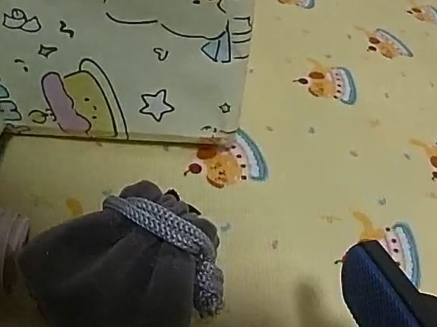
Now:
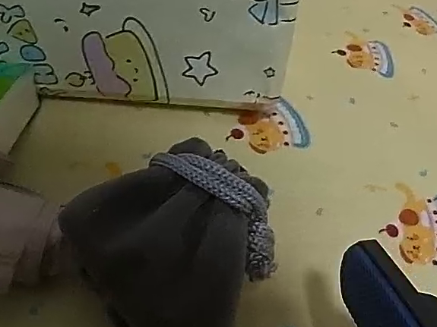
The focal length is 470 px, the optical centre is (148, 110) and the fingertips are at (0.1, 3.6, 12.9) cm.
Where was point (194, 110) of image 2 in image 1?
[153, 145]
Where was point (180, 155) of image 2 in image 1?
[129, 199]
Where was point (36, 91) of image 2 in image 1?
[1, 127]
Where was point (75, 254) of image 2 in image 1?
[32, 292]
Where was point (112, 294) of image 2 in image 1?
out of view
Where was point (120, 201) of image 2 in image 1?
[72, 243]
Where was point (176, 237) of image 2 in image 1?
[125, 277]
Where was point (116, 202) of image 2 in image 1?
[69, 244]
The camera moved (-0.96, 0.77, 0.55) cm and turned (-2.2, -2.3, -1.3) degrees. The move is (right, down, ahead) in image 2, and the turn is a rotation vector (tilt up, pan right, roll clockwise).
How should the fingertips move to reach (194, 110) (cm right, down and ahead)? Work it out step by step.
In image 1: (153, 145)
Lens distortion: small
Without the rotation = (153, 145) rotated by (2.2, 2.3, 1.3) degrees = (171, 127)
Parallax in x = 171 - 194 = -23 px
Pixels from centre = 171 - 148 = 23 px
Depth = (focal length · move right - pixels from centre · move ahead) / parallax = (470 · (-0.96) - 23 · 0.55) / (-23) = (-451.2 - 12.65) / (-23) = -463.85 / (-23) = 20.2 cm
Right of the camera = (x - centre x) · depth / focal length = (194 - 148) · 20.2 / 470 = 2.0 cm
Down from the camera = (y - centre y) · depth / focal length = (110 - 110) · 20.2 / 470 = 0.0 cm
Offset = (right, down, depth) - fingertips = (2.0, 0.0, 20.2) - (0.1, 3.6, 12.9) = (1.9, -3.6, 7.3) cm
Between the fingers? no
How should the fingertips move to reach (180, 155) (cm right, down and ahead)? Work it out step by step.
In image 1: (129, 199)
Lens distortion: small
Without the rotation = (129, 199) rotated by (2.2, 2.3, 1.3) degrees = (146, 180)
Parallax in x = 146 - 180 = -34 px
Pixels from centre = 146 - 148 = -2 px
Depth = (focal length · move right - pixels from centre · move ahead) / parallax = (470 · (-0.96) - (-2) · 0.55) / (-34) = (-451.2 - (-1.1)) / (-34) = -450.1 / (-34) = 13.2 cm
Right of the camera = (x - centre x) · depth / focal length = (180 - 148) · 13.2 / 470 = 0.9 cm
Down from the camera = (y - centre y) · depth / focal length = (155 - 110) · 13.2 / 470 = 1.3 cm
Offset = (right, down, depth) - fingertips = (0.9, 1.3, 13.2) - (0.1, 3.6, 12.9) = (0.8, -2.3, 0.3) cm
Between the fingers? no
